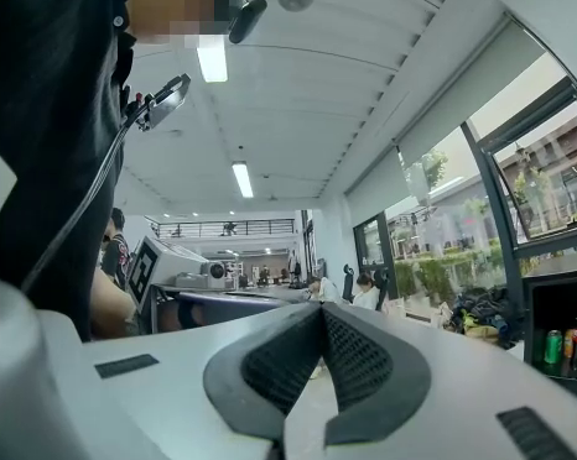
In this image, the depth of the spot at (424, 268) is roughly 1.74 meters.
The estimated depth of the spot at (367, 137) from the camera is 2.03 meters.
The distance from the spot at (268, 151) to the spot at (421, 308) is 2.88 meters.
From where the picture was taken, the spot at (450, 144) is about 1.18 meters away.
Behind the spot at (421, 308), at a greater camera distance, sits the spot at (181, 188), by 1.65 meters.
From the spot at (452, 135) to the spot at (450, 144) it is 0.08 meters.
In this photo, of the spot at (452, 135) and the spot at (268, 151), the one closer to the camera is the spot at (452, 135).
